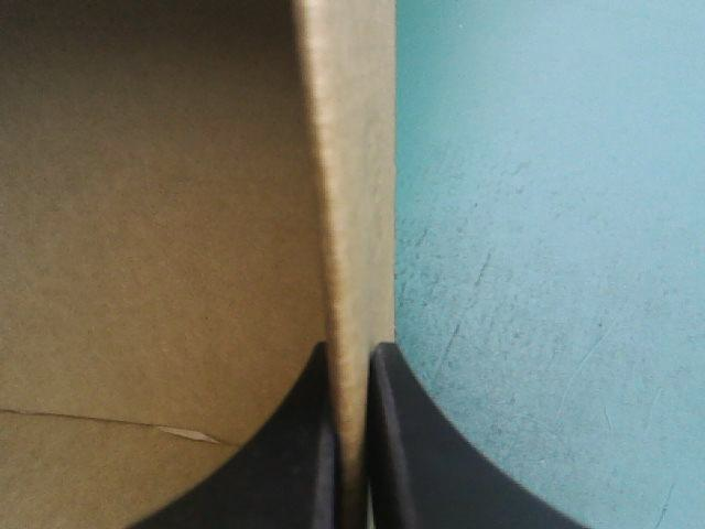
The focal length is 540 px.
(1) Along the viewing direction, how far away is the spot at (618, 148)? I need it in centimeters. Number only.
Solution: 39.6
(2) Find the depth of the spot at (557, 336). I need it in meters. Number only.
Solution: 0.352
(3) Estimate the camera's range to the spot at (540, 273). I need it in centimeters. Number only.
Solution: 36.9
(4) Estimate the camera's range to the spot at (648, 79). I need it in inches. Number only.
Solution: 16.3
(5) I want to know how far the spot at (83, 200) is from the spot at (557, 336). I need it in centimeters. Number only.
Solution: 28.6
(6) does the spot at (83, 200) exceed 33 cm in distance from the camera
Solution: no
